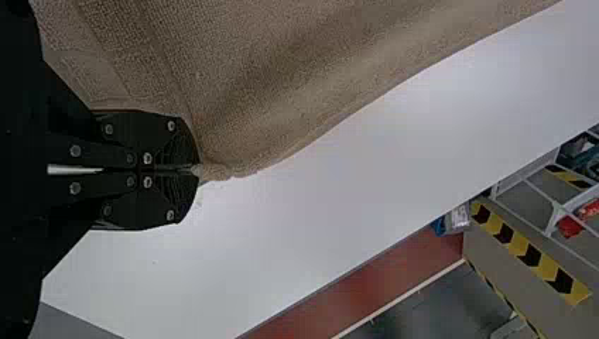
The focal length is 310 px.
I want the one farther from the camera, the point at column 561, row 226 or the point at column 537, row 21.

point at column 561, row 226

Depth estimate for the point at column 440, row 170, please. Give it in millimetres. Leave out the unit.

426

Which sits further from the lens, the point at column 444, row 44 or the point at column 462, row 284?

point at column 462, row 284

